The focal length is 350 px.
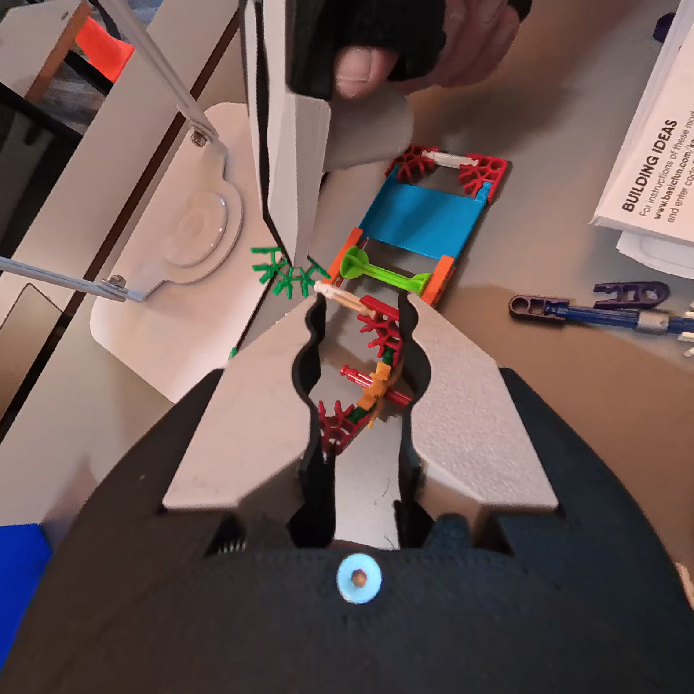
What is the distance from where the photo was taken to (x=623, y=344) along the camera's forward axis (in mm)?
140

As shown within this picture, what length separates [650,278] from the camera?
0.141 m

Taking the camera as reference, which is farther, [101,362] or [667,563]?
[101,362]

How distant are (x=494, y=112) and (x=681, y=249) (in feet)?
0.406

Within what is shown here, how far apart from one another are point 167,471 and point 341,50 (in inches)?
5.03

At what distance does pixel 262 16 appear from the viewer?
0.416ft

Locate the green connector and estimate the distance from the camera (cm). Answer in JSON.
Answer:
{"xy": [287, 275], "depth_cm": 16.0}

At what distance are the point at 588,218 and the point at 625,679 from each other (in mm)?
170

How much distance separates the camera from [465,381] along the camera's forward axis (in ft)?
0.289

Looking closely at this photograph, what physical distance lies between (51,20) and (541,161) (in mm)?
1791

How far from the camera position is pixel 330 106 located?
0.413 ft

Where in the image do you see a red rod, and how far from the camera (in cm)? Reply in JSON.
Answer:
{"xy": [358, 377], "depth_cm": 16.6}

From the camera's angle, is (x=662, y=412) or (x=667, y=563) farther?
(x=662, y=412)

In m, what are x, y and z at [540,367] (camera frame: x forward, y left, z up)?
(0.151, -0.085, -0.008)

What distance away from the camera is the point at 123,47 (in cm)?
239.0

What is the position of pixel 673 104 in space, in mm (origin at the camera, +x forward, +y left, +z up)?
(124, -124, 92)

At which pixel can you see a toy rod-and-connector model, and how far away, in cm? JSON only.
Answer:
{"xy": [420, 221], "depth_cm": 18.6}

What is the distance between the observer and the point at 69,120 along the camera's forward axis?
2.618 m

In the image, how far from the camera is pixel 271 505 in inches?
2.71

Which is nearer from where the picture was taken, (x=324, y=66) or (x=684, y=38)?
(x=324, y=66)

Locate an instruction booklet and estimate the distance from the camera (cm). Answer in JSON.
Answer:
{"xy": [693, 116], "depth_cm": 12.2}
